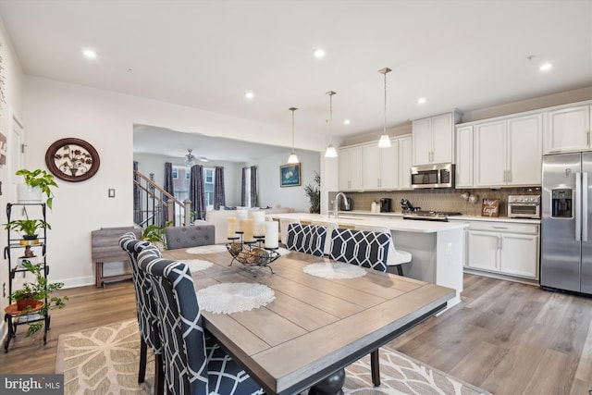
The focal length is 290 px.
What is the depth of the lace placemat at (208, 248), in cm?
249.5
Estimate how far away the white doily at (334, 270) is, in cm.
178.9
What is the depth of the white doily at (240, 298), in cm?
130.3
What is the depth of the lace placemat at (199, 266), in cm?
191.3
